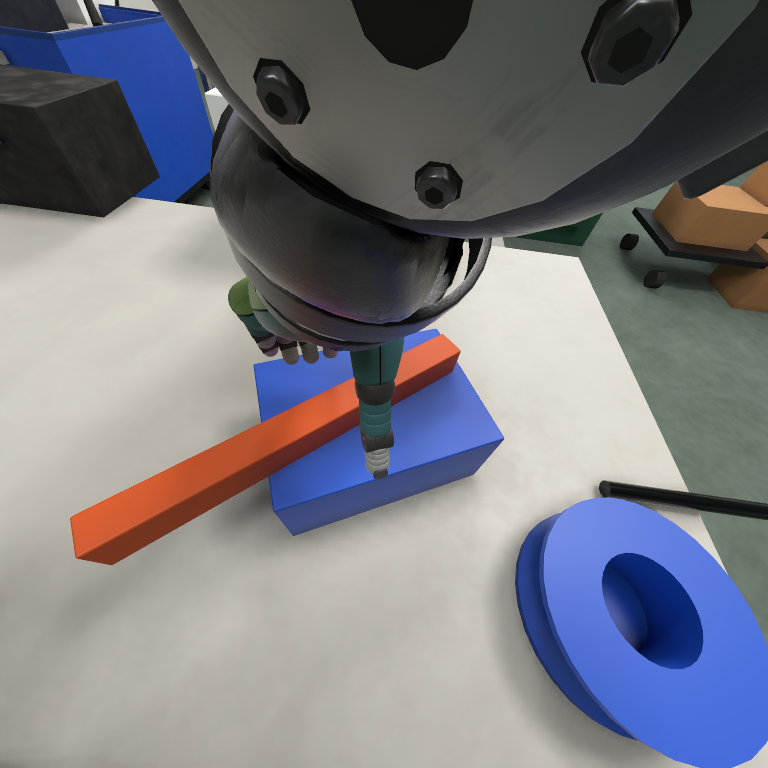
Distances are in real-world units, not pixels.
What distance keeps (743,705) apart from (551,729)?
0.14m

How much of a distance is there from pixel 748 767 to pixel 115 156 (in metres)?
1.25

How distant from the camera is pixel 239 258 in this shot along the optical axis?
0.07 meters

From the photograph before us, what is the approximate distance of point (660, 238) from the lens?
2.03 m

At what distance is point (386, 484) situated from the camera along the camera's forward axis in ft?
0.95

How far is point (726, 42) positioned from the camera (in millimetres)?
15

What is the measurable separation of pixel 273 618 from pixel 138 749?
115 mm

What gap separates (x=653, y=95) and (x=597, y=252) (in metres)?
3.11

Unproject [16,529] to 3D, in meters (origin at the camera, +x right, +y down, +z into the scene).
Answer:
(-0.369, 0.146, 0.311)

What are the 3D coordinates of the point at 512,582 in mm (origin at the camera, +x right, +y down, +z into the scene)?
(131, 203, 317)

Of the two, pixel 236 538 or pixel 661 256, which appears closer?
pixel 236 538

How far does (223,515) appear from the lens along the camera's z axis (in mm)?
334

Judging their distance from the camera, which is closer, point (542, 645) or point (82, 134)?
point (542, 645)

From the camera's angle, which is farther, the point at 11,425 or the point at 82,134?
the point at 82,134

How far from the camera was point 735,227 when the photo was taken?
1.89 meters

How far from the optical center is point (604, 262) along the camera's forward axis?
235.6 centimetres

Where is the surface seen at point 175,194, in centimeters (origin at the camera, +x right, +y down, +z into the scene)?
(-137.6, -125.1, 204.6)

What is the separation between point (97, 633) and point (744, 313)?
332.9cm

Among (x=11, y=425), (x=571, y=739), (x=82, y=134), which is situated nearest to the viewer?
(x=571, y=739)

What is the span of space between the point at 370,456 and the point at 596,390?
445 millimetres

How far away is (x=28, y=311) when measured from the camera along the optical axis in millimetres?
485

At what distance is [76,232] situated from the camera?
619 mm

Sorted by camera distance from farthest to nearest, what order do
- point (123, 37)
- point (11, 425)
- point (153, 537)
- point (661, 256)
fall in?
point (661, 256), point (123, 37), point (11, 425), point (153, 537)
